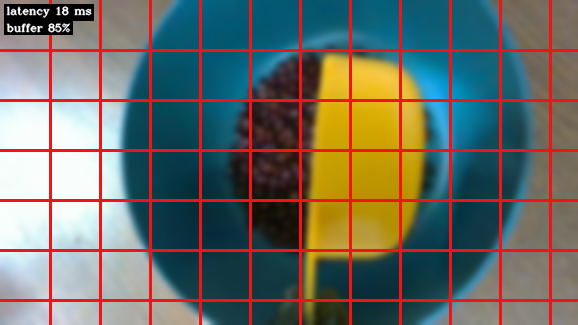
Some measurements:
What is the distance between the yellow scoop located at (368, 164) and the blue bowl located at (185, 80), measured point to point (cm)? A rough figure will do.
Roughly 13 centimeters
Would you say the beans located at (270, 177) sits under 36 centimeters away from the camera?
Yes
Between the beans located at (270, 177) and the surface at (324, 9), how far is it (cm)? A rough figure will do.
Roughly 9 centimeters
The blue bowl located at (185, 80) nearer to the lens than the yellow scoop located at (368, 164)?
No
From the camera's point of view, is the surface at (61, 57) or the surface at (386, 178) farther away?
The surface at (61, 57)
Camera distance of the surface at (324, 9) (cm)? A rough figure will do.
Roughly 20 centimeters
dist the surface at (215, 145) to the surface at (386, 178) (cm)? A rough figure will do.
Roughly 14 centimeters
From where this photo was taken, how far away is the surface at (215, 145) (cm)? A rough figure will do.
Roughly 22 centimeters
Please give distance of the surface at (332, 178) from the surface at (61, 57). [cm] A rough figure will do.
Roughly 33 centimeters
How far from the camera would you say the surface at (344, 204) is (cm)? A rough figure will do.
Roughly 10 centimeters
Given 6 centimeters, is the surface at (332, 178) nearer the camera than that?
No
